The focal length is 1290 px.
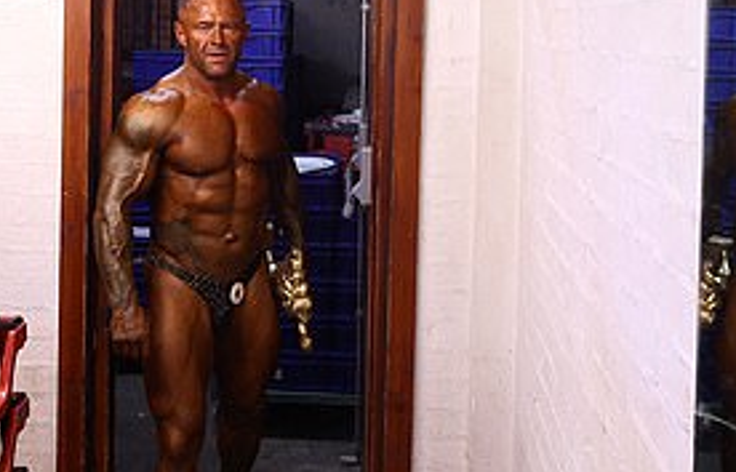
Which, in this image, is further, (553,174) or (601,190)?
(553,174)

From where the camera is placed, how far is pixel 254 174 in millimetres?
3885

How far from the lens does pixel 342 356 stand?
5307 millimetres

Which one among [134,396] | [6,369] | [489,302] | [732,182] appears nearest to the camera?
[732,182]

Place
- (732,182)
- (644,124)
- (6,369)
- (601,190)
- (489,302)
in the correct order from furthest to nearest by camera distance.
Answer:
(489,302) > (6,369) > (601,190) > (644,124) > (732,182)

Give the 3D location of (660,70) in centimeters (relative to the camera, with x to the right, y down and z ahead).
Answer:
(38, -22, 167)

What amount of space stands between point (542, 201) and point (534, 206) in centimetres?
18

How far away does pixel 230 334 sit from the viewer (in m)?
3.97

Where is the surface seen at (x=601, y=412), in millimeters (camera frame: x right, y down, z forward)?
(376, 283, 2078)

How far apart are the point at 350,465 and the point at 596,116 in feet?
10.1

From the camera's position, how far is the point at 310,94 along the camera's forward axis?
20.5 ft

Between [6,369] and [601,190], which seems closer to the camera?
[601,190]

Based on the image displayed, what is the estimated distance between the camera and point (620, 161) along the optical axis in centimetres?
195

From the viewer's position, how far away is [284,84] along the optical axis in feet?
17.6

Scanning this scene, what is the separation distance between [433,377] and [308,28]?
2964 mm

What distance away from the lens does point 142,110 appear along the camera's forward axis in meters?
3.64

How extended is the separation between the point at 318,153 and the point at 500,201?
6.96 feet

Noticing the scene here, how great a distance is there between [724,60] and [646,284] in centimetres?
48

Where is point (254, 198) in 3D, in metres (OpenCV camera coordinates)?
(-0.34, -0.11, 3.90)

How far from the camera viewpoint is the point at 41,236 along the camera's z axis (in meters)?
3.72

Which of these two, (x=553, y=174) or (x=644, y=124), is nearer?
(x=644, y=124)

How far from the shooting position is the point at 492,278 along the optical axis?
3.62 meters

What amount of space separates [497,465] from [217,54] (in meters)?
1.42
